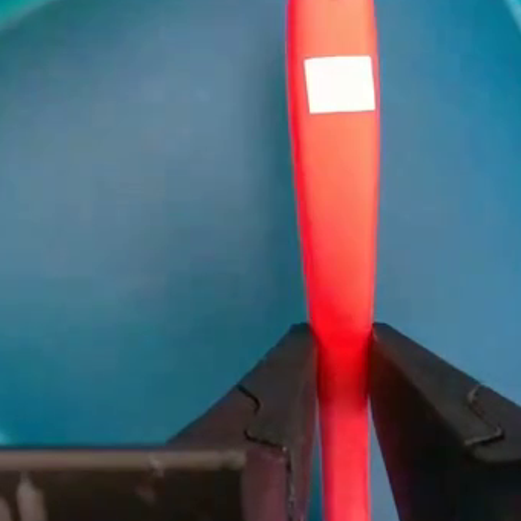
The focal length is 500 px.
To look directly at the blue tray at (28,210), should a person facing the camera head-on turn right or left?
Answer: Right
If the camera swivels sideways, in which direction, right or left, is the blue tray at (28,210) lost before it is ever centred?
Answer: Right
